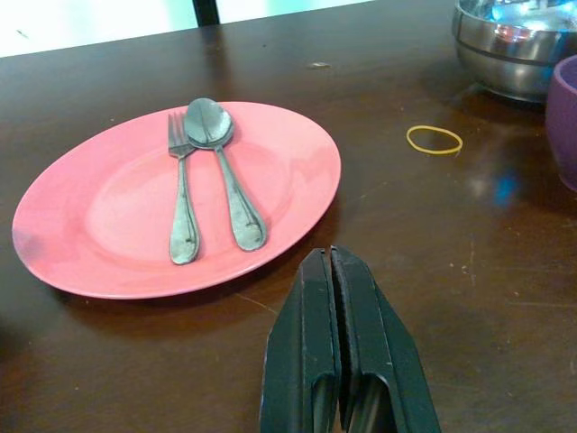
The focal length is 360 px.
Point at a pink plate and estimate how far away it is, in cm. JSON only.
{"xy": [117, 217], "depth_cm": 24.5}
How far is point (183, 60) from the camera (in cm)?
49.9
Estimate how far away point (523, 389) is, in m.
0.151
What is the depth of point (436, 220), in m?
0.228
